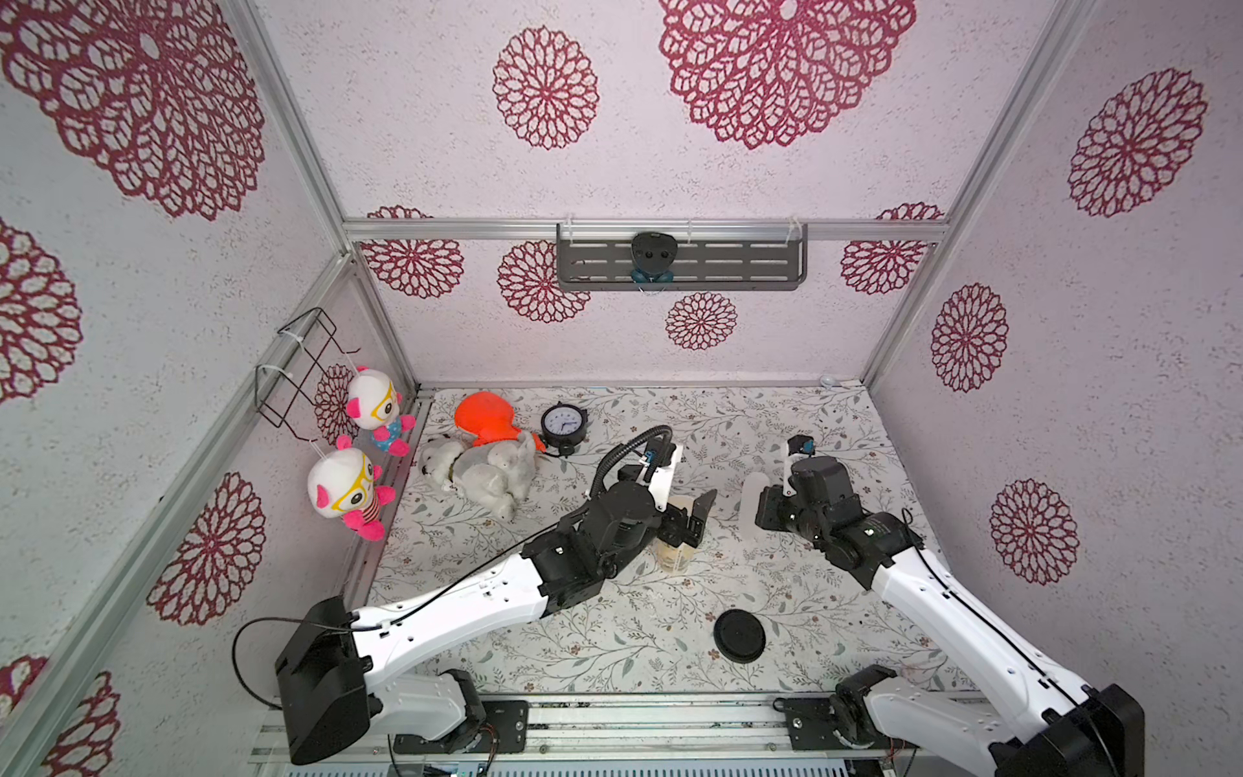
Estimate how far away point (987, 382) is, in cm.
89.7
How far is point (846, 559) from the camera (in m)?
0.55
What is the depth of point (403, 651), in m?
0.43
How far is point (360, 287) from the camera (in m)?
1.02
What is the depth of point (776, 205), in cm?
93.2
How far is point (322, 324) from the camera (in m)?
0.85
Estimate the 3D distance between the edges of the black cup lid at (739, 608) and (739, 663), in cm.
8.9
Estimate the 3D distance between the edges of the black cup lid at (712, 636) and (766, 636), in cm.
9.3
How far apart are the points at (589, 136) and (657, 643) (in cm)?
89.1
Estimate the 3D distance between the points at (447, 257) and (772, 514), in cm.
81.7
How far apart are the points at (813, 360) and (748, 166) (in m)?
0.55
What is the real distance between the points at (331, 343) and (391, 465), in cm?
36.3
